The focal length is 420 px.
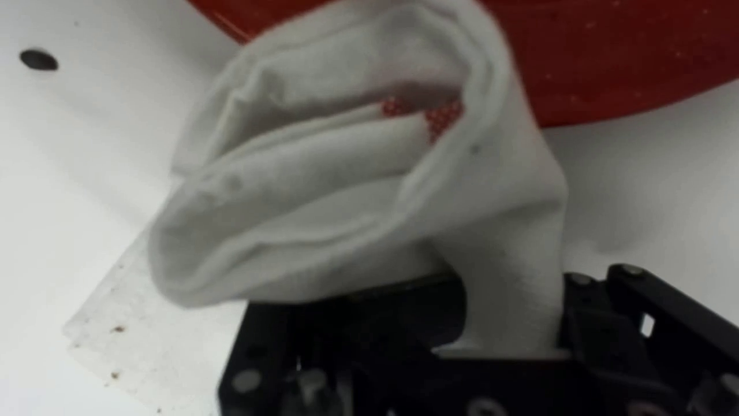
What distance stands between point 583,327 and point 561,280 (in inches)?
1.15

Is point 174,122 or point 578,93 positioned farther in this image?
point 174,122

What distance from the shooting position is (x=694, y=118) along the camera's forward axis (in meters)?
0.15

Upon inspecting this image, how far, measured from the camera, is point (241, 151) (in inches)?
5.22

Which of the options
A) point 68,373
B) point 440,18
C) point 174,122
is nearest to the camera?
point 440,18

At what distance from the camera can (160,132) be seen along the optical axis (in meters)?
0.15

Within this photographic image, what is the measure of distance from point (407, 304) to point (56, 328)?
0.16 meters

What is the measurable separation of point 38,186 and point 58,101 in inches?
1.37

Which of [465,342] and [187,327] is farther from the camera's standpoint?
[187,327]

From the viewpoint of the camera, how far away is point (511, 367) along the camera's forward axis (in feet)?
0.29

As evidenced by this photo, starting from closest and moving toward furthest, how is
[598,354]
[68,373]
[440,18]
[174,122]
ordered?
[598,354] → [440,18] → [174,122] → [68,373]

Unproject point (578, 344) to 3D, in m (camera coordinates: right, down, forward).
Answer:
(0.046, 0.030, 0.093)

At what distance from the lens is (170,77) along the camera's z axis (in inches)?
5.87

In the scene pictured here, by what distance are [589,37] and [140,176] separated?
0.16 metres

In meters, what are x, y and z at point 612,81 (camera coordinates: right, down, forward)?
(0.073, -0.038, 0.127)

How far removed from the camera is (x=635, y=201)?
0.530ft

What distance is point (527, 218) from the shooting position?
5.16 inches

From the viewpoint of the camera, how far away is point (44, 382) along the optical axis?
0.19m

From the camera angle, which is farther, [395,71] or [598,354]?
[395,71]

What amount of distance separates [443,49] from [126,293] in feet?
0.50

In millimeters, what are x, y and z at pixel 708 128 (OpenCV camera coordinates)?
(121, -29, 152)

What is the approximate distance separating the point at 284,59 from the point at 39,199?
114 millimetres

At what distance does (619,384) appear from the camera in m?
0.08
